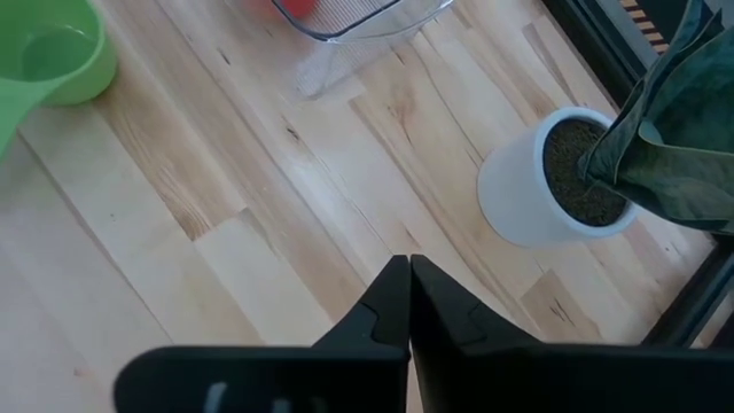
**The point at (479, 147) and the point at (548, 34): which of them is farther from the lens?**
point at (548, 34)

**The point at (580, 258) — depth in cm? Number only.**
33.6

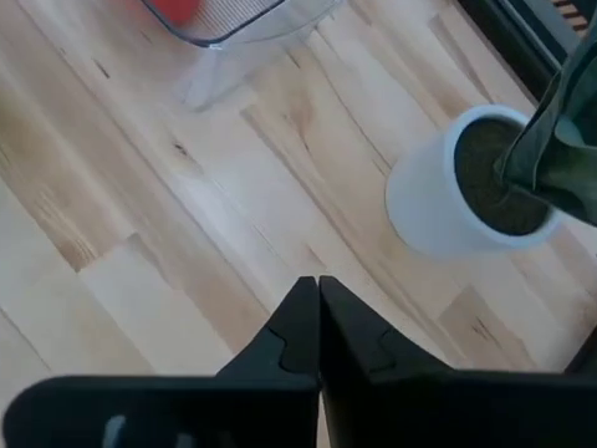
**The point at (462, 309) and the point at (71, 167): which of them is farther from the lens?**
point at (462, 309)

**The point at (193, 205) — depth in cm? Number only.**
27.5

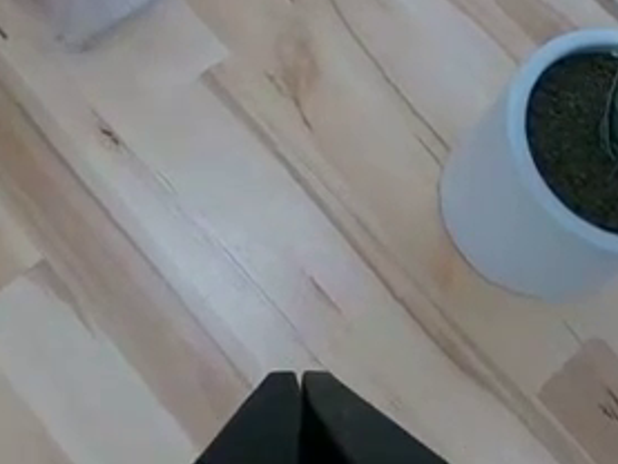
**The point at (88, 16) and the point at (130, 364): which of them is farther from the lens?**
point at (88, 16)

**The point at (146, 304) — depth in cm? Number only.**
31.5

